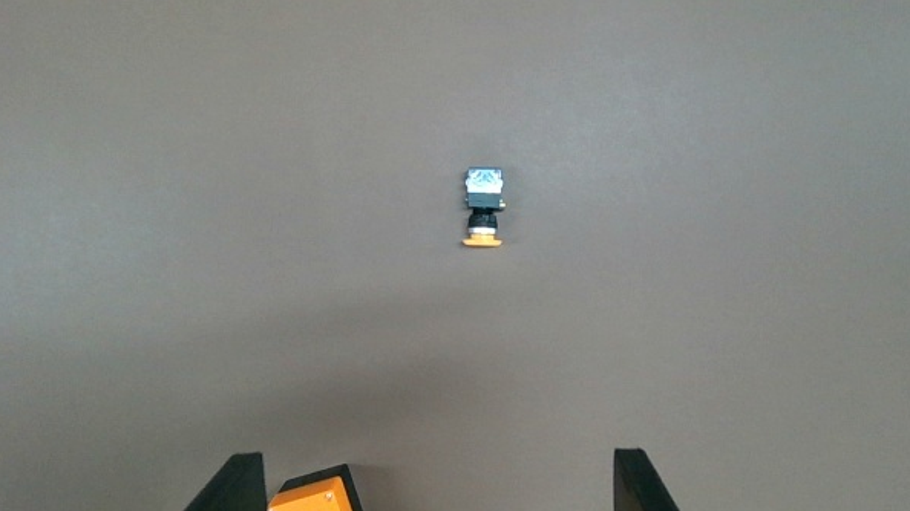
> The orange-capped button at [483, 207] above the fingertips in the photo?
yes
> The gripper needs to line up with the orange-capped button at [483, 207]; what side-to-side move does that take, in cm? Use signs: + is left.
-2.0
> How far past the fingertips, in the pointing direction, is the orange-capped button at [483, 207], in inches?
17.0
